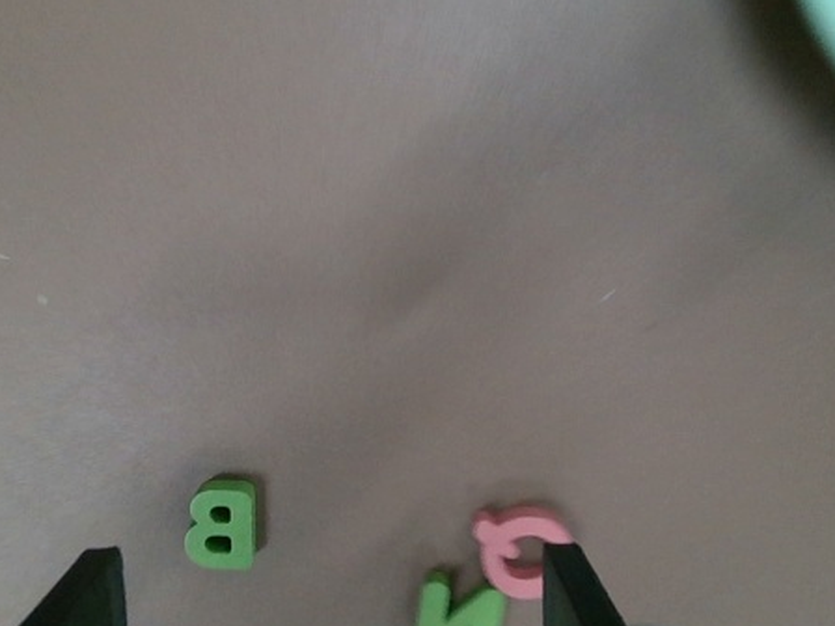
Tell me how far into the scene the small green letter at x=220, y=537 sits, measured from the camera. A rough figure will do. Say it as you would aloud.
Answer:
Twenty-seven centimetres
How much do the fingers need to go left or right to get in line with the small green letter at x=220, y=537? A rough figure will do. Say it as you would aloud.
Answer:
Left by five centimetres
